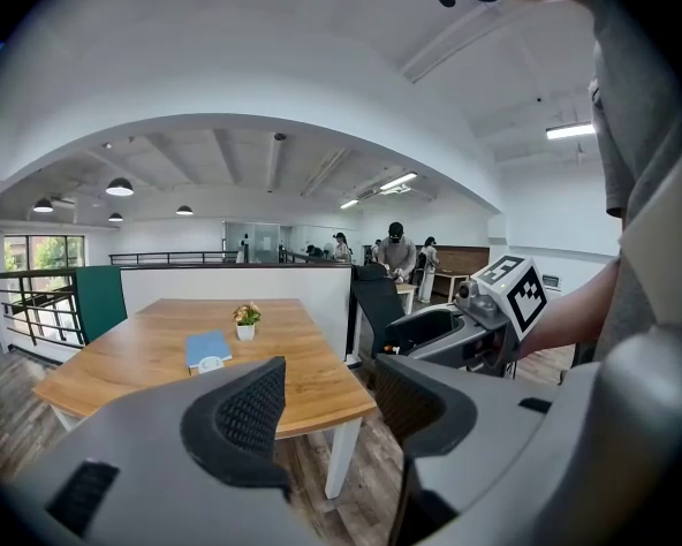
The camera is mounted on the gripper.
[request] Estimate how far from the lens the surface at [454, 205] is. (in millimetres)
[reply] 4140 millimetres.
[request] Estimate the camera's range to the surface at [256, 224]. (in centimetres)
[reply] 564.6 centimetres.
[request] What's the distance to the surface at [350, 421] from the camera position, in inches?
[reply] 13.6 inches.
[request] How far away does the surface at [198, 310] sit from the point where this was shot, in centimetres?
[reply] 81.0 centimetres.
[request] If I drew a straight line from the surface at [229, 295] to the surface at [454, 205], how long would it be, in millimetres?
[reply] 5331 millimetres.
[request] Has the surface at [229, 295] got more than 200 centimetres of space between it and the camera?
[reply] No.
